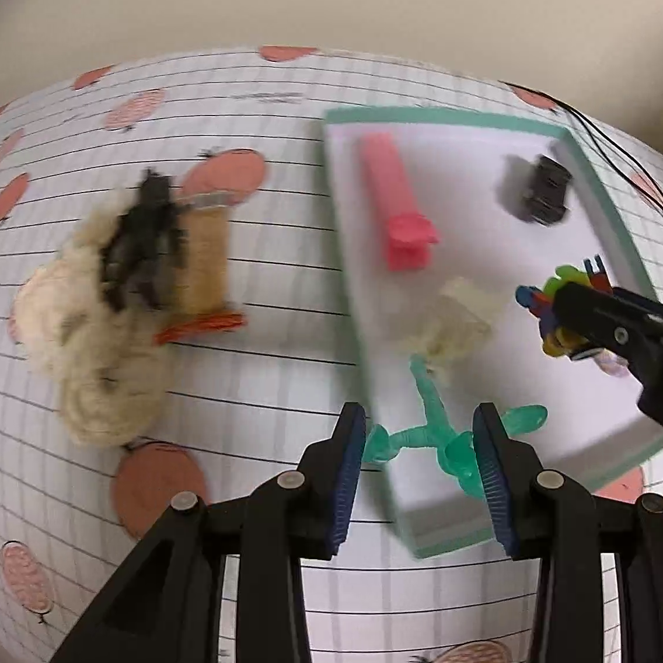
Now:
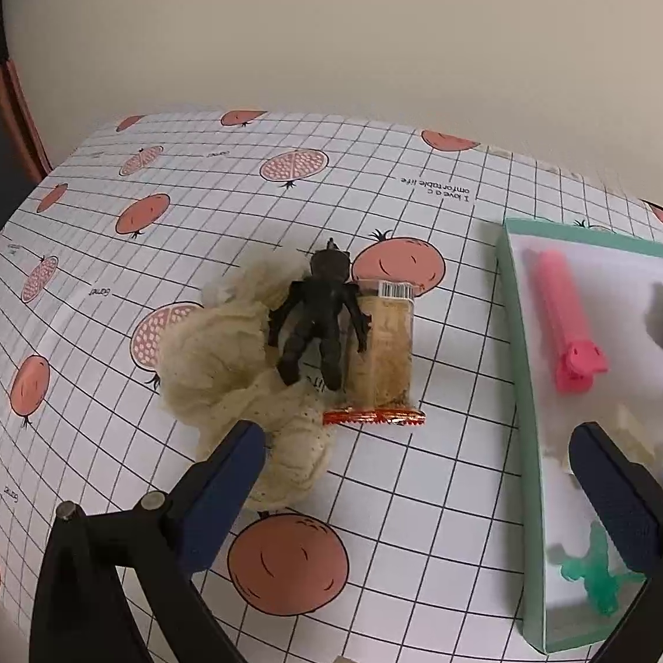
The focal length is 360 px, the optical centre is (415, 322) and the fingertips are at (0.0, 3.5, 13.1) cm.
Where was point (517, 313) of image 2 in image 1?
[336, 198]
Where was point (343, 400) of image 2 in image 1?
[171, 317]
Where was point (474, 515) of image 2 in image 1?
[315, 412]
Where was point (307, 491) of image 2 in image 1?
[156, 416]
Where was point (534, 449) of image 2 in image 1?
[364, 332]
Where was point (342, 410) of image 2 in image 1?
[170, 327]
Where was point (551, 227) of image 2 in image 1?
[380, 111]
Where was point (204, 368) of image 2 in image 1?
[47, 319]
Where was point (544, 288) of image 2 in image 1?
[370, 170]
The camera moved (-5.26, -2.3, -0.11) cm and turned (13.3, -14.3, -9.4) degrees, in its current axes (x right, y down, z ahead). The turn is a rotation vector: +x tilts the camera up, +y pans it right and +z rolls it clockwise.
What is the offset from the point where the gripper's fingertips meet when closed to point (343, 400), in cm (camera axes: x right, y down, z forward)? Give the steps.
Same point in image 1: (171, 317)
Lens distortion: too large to triangulate
Depth ≈ 19.3 cm
Right of the camera ≈ -4.0 cm
Down from the camera ≈ 4.3 cm
Offset = (right, down, depth) - fingertips = (-4.0, 4.3, 19.3) - (0.0, 3.5, 13.1) = (-4.0, 0.8, 6.2) cm
Would closing now pinch that exact spot? no
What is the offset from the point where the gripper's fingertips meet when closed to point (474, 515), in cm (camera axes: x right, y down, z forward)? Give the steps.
Same point in image 1: (315, 412)
Lens distortion: too large to triangulate
Depth ≈ 18.1 cm
Right of the camera ≈ 3.4 cm
Down from the camera ≈ 10.9 cm
Offset = (right, down, depth) - fingertips = (3.4, 10.9, 18.1) - (0.0, 3.5, 13.1) = (3.4, 7.4, 5.0) cm
Would closing now pinch that exact spot? no
